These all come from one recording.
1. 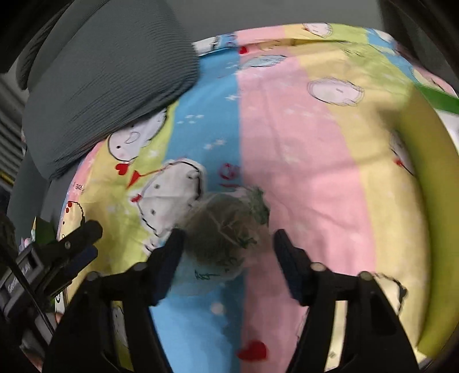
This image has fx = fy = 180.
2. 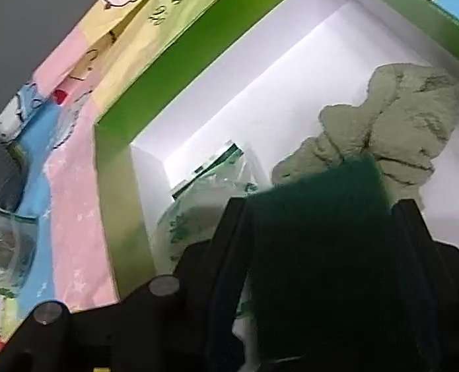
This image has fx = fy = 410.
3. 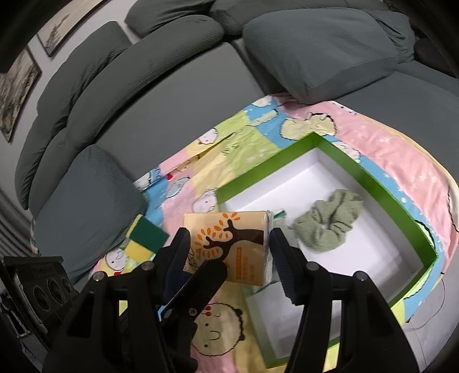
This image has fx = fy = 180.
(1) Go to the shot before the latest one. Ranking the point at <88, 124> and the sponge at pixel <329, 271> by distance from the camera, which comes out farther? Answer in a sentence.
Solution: That would be the point at <88, 124>.
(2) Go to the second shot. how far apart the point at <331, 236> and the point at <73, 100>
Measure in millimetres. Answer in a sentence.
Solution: The distance is about 540 mm.
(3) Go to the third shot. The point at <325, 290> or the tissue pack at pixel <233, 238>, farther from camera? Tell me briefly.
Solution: Looks like the tissue pack at pixel <233, 238>.
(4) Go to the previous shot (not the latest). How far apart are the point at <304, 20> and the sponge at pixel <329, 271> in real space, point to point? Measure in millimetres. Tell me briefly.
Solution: Looks like 185 mm.
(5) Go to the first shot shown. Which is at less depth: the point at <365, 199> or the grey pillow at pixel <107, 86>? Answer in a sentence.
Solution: The point at <365, 199> is nearer the lens.
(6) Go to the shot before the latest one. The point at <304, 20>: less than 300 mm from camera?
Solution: Yes.
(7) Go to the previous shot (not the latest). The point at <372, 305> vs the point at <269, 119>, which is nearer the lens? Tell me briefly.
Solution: The point at <372, 305>, by the look of it.
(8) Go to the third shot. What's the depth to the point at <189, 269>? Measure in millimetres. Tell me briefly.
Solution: Estimated at 123 mm.
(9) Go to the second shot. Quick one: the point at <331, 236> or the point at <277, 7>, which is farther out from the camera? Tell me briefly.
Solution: Looks like the point at <277, 7>.
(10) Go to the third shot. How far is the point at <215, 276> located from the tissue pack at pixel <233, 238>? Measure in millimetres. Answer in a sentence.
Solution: My estimate is 28 mm.
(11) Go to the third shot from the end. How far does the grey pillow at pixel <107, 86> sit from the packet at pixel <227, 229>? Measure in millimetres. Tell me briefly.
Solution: Around 337 mm, point to point.
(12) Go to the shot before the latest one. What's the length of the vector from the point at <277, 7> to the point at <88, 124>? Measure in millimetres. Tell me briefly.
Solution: About 308 mm.
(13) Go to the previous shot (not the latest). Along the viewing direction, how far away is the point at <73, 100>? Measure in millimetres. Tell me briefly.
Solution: About 585 mm.
